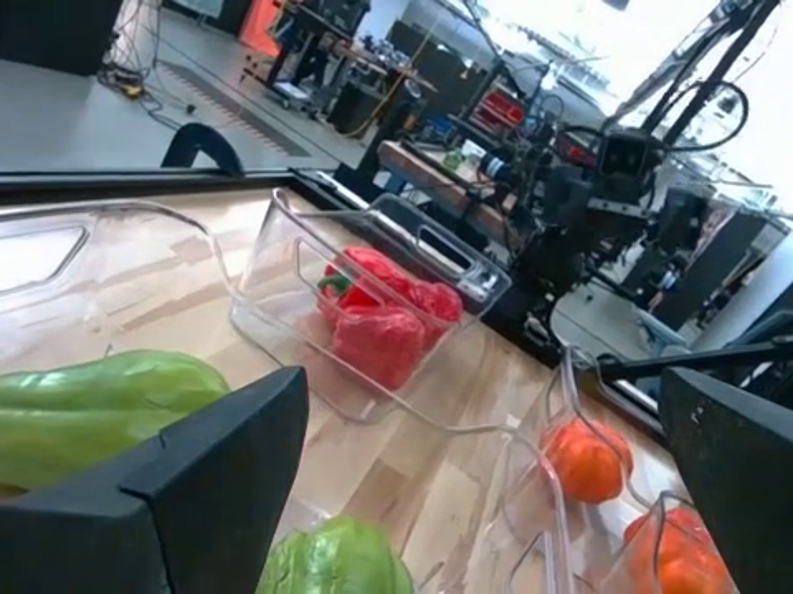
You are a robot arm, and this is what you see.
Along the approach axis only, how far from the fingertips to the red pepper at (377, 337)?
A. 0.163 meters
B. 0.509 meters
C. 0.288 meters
C. 0.288 meters
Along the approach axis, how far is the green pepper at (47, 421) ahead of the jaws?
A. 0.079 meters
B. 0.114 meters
A. 0.079 meters
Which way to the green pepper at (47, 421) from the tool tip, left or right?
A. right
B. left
B. left
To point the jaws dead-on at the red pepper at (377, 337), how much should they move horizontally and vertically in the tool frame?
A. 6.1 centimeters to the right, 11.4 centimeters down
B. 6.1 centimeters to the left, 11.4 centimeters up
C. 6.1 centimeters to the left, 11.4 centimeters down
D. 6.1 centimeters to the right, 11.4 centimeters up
C. 6.1 centimeters to the left, 11.4 centimeters down
